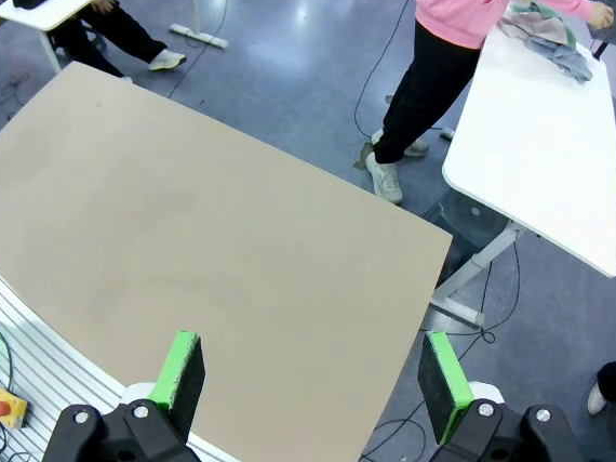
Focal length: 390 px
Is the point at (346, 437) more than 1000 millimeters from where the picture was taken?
no

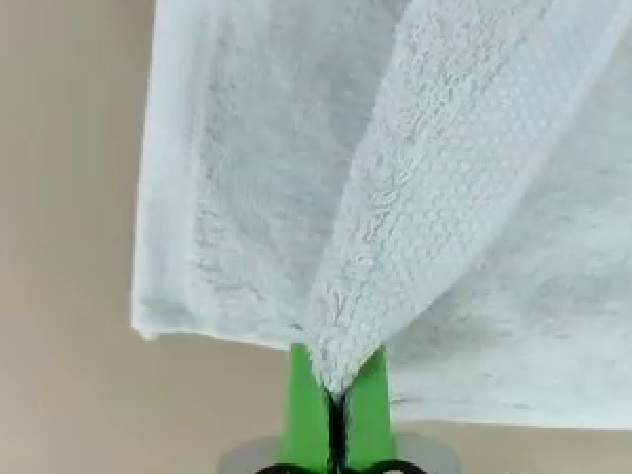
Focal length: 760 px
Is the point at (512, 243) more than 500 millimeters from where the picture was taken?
no

